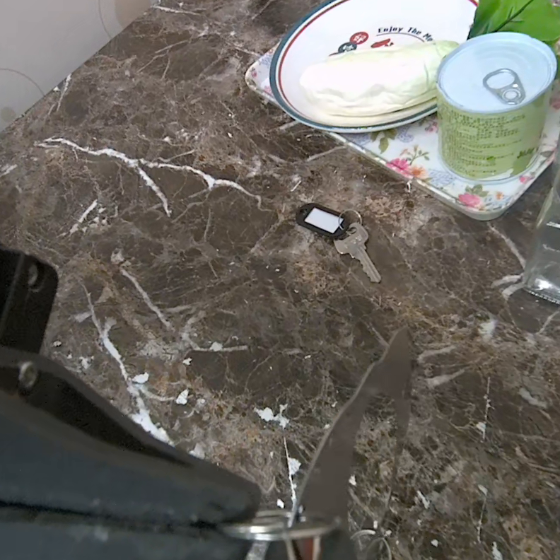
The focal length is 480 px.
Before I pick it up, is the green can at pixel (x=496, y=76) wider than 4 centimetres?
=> Yes
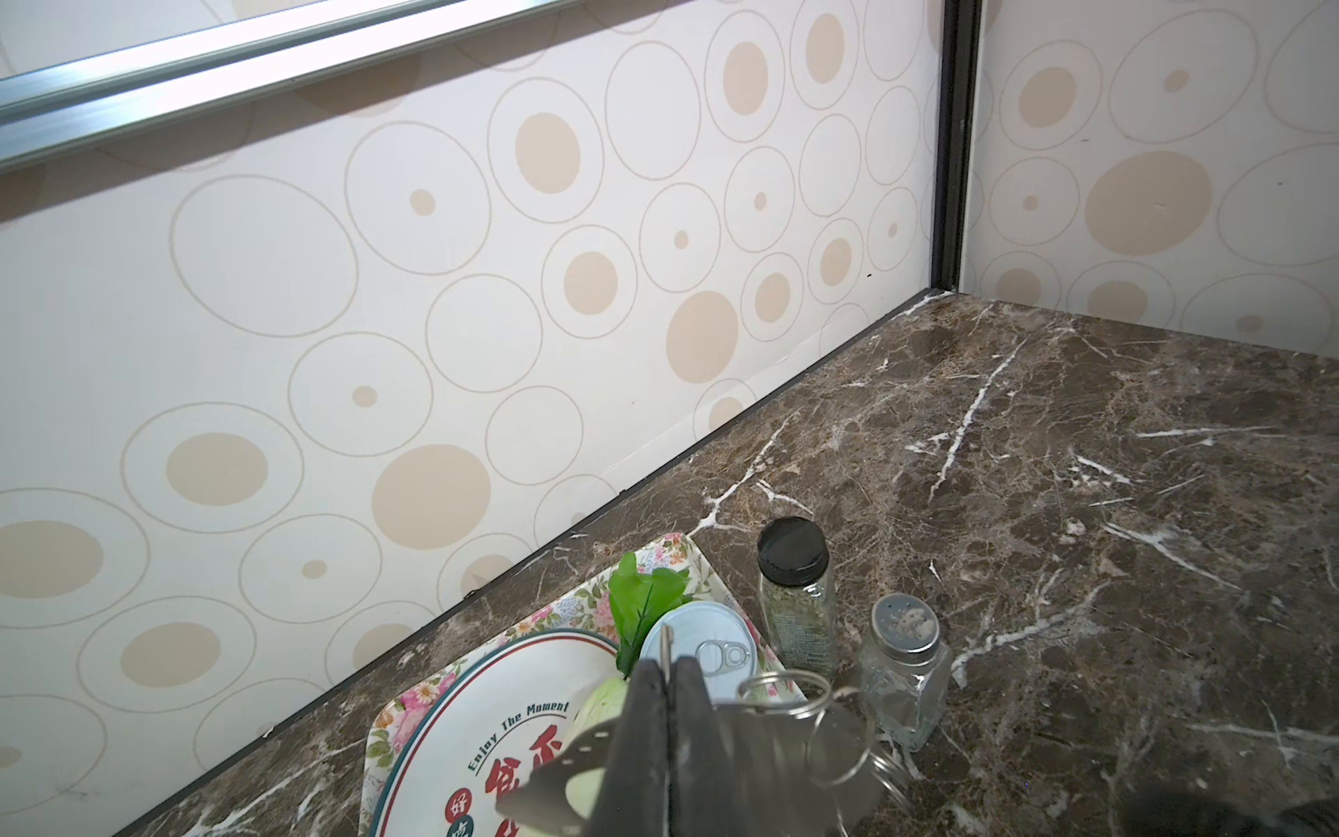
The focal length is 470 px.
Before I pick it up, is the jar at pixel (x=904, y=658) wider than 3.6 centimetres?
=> Yes
